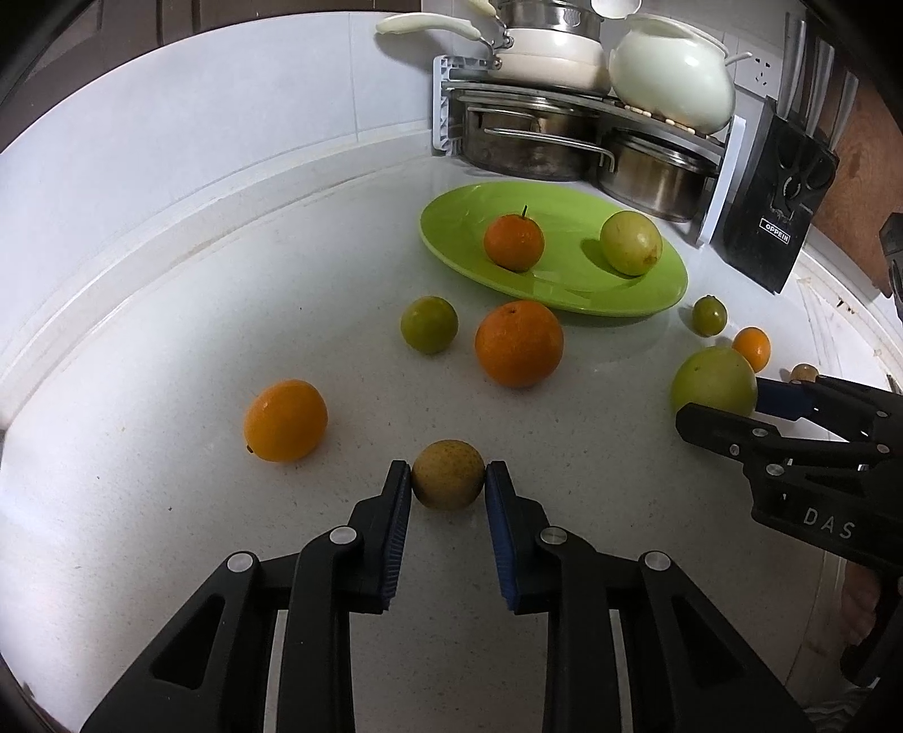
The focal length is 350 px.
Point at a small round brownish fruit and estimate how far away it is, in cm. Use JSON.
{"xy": [447, 475], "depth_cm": 10.7}
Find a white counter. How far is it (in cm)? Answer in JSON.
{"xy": [170, 350], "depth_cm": 18.4}
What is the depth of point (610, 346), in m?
0.187
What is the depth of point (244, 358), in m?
0.178
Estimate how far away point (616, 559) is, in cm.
6.7
